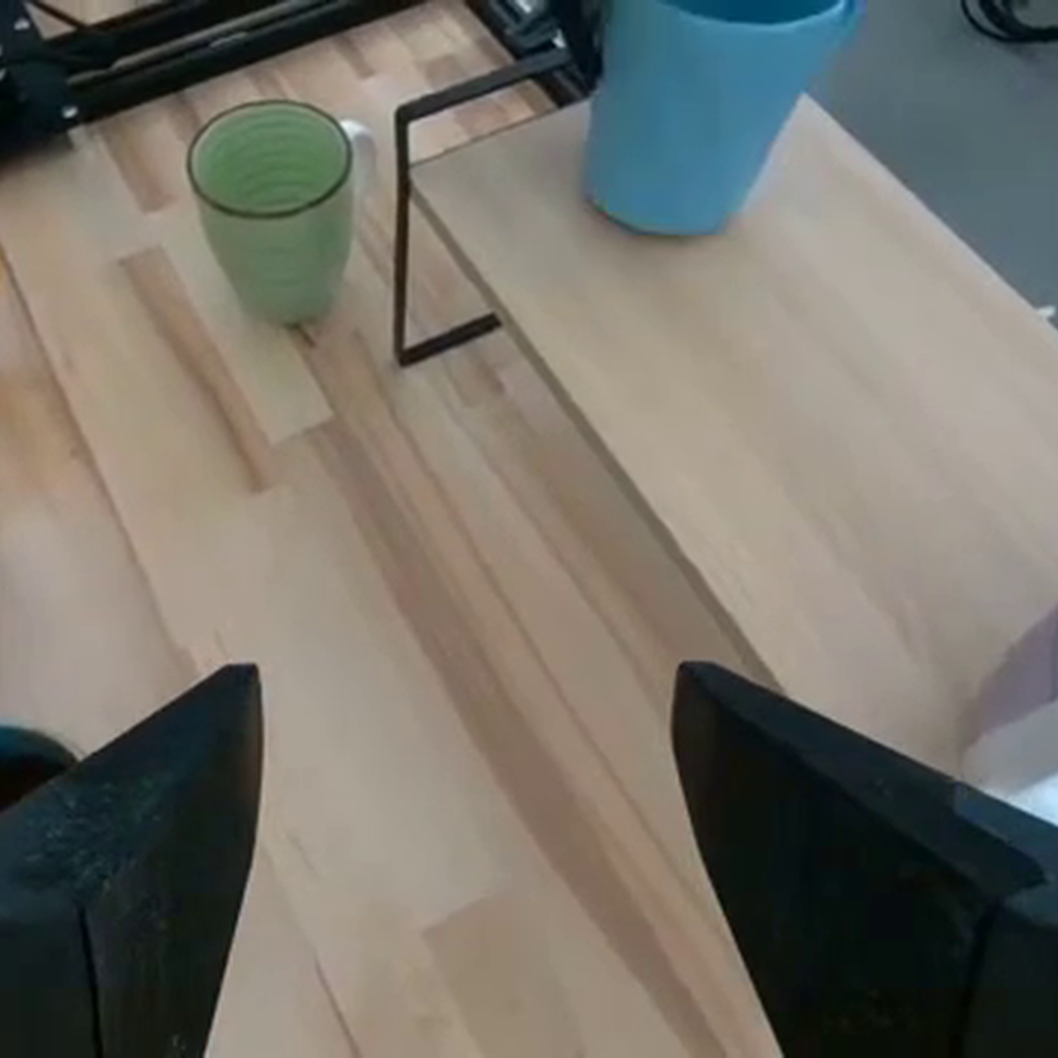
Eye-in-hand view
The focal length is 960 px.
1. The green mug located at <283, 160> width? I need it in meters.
0.088
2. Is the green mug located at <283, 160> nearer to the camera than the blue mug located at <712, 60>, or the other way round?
blue mug
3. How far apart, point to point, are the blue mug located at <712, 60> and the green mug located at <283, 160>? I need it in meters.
0.275
